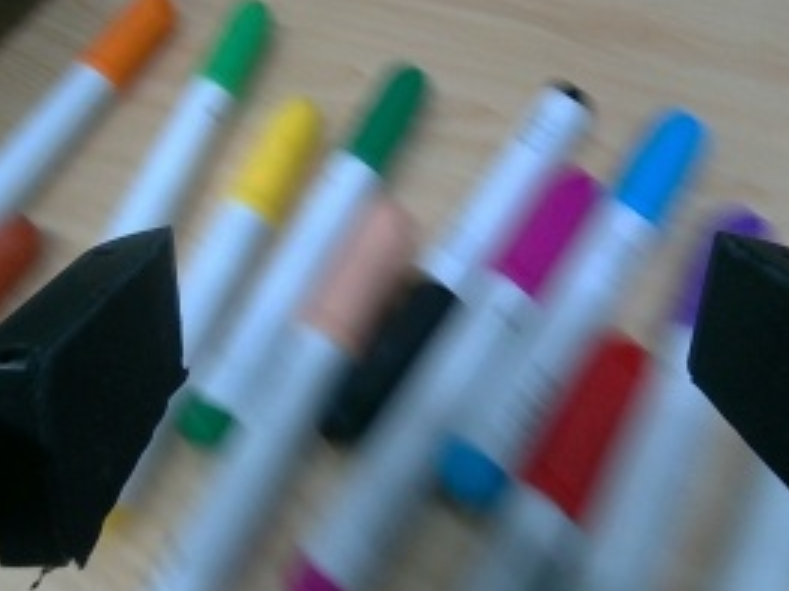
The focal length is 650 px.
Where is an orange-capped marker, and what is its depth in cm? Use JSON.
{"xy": [16, 169], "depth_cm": 20.1}
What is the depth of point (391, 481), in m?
0.14
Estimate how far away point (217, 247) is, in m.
0.18
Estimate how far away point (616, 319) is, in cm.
17.7
